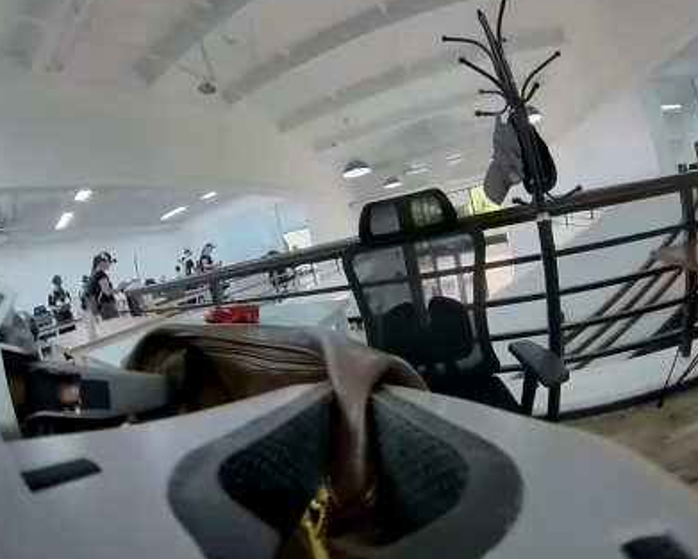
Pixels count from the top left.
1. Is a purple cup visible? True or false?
false
